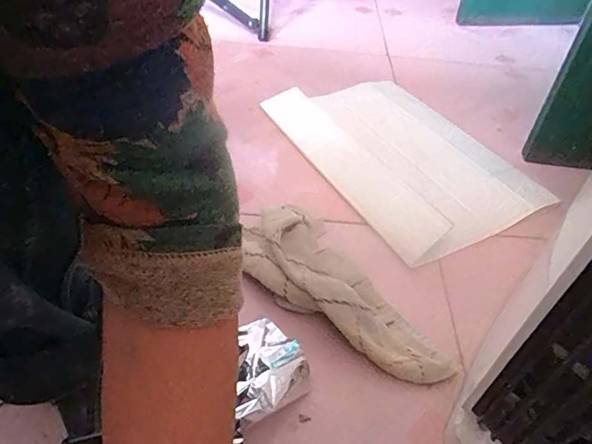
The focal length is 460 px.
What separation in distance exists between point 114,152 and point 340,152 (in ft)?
1.947

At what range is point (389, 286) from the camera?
0.614 m

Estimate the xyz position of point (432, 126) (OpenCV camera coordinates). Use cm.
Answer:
(24.8, -17.3, 83.1)

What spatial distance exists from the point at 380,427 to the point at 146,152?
0.398m

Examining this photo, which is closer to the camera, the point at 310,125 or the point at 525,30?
the point at 310,125

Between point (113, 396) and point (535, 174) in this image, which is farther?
point (535, 174)

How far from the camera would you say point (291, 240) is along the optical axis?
57.8 centimetres

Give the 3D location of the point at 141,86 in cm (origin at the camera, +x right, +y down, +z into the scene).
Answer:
(-5.8, -5.1, 17.1)

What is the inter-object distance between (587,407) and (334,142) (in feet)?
1.750

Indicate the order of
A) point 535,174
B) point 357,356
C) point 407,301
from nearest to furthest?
1. point 357,356
2. point 407,301
3. point 535,174

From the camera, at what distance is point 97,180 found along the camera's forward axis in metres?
0.185

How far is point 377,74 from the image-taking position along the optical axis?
1042 millimetres

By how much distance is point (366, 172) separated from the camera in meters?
0.707

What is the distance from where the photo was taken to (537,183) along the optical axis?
2.444 ft

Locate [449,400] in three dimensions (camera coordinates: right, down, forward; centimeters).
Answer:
(16.3, 18.9, 48.7)

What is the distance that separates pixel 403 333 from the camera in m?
0.538

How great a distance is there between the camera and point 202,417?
8.38 inches

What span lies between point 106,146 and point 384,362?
40.2 centimetres

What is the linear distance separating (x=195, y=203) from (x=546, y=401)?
312mm

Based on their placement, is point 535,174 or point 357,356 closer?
point 357,356

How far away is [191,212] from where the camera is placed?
202 millimetres

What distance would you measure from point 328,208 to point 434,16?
84.8 cm

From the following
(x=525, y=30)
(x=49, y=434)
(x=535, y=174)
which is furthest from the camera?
(x=525, y=30)
